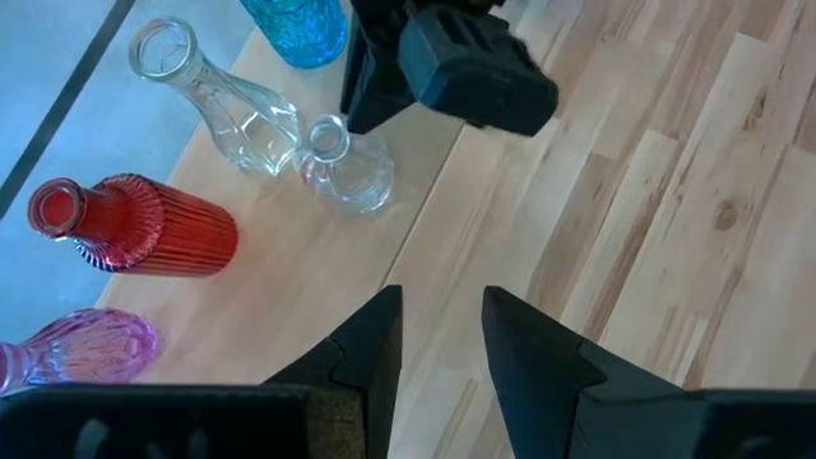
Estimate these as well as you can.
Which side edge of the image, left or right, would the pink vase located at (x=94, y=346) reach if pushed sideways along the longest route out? right
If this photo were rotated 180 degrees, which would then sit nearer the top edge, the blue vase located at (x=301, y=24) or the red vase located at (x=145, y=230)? the red vase
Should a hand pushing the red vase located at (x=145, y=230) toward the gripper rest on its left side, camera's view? yes
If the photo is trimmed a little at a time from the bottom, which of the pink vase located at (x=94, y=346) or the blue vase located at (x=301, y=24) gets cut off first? the pink vase
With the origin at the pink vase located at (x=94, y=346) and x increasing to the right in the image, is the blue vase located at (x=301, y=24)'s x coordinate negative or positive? positive
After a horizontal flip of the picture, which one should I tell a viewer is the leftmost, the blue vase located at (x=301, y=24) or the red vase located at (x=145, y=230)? the blue vase
